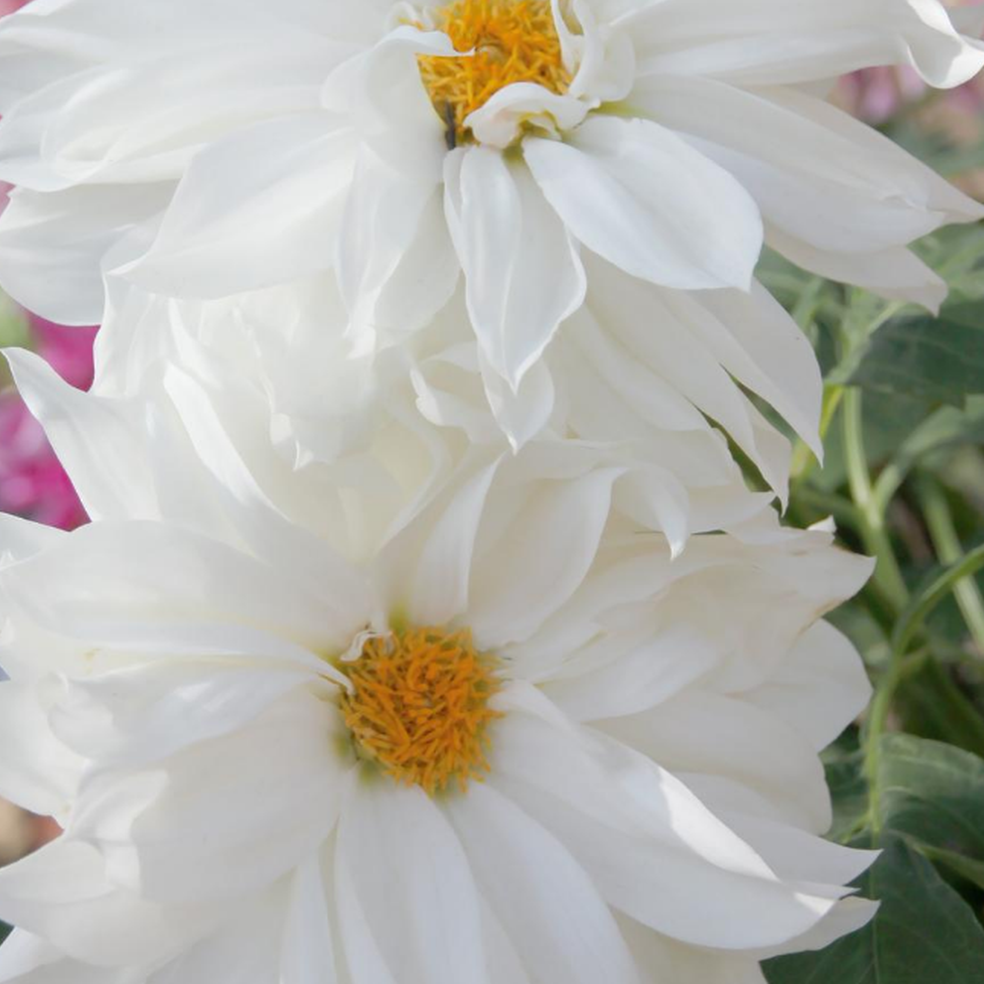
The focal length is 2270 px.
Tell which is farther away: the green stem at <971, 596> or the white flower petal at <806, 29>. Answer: The green stem.
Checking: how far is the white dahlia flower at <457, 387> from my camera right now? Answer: 33.8 cm.
